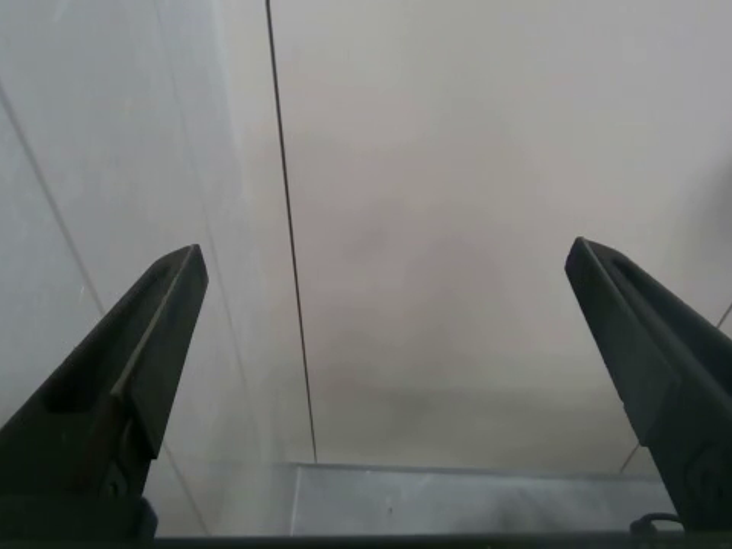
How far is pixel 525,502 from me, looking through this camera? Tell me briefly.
The camera sees pixel 525,502 at a depth of 735 mm.

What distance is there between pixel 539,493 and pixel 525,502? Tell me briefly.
Pixel 539,493 and pixel 525,502 are 28 mm apart.

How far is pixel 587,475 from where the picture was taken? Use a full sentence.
The distance between the camera and pixel 587,475 comes out to 769 mm.

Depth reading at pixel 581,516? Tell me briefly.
Along the camera's viewing axis, pixel 581,516 is 722 mm out.

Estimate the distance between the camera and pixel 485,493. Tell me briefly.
The picture puts pixel 485,493 at a depth of 741 mm.

